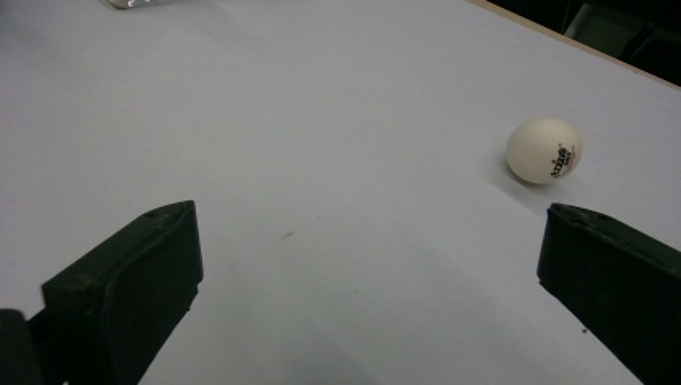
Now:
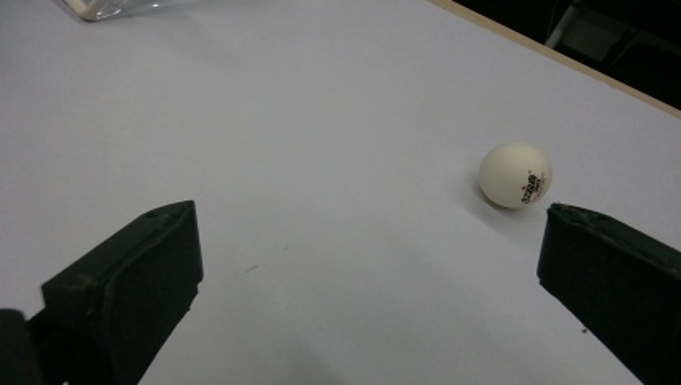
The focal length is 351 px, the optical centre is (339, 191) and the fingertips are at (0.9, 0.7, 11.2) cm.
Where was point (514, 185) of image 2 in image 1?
[543, 160]
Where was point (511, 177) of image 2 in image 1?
[539, 152]
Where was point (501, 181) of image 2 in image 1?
[529, 157]
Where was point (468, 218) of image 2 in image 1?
[495, 196]
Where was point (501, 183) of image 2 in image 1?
[529, 159]
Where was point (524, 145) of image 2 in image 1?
[553, 120]
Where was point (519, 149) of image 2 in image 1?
[548, 125]
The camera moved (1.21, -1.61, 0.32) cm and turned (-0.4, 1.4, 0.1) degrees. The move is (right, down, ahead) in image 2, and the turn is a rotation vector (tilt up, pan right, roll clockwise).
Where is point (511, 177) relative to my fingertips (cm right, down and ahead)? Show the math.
Same point in image 1: (539, 152)
Lens distortion: small
With the camera's turn undone = (539, 152) rotated by (0.4, -1.4, -0.1) degrees = (528, 150)
Shift in y = 150 - 177 = -27 px
Pixels from centre = 150 - 191 = -41 px
Depth = (focal length * move down - pixels from centre * move ahead) / shift = (351 * (-1.61) - (-41) * 0.32) / (-27) = (-565.11 - (-13.12)) / (-27) = -551.99 / (-27) = 20.4 cm
Right of the camera = (x - centre x) * depth / focal length = (511 - 339) * 20.4 / 351 = 10.0 cm
Down from the camera = (y - centre y) * depth / focal length = (177 - 191) * 20.4 / 351 = -0.8 cm
Offset = (right, down, depth) - fingertips = (10.0, -0.8, 20.4) - (0.9, 0.7, 11.2) = (9.1, -1.5, 9.2) cm
Between the fingers? no
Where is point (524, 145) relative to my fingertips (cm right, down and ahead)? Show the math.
Same point in image 1: (553, 120)
Lens distortion: small
With the camera's turn undone = (553, 120) rotated by (0.4, -1.4, -0.1) degrees = (542, 118)
Shift in y = 118 - 145 = -27 px
Pixels from centre = 118 - 191 = -73 px
Depth = (focal length * move down - pixels from centre * move ahead) / shift = (351 * (-1.61) - (-73) * 0.32) / (-27) = (-565.11 - (-23.36)) / (-27) = -541.75 / (-27) = 20.1 cm
Right of the camera = (x - centre x) * depth / focal length = (524 - 339) * 20.1 / 351 = 10.6 cm
Down from the camera = (y - centre y) * depth / focal length = (145 - 191) * 20.1 / 351 = -2.6 cm
Offset = (right, down, depth) - fingertips = (10.6, -2.6, 20.1) - (0.9, 0.7, 11.2) = (9.7, -3.3, 8.9) cm
Between the fingers? no
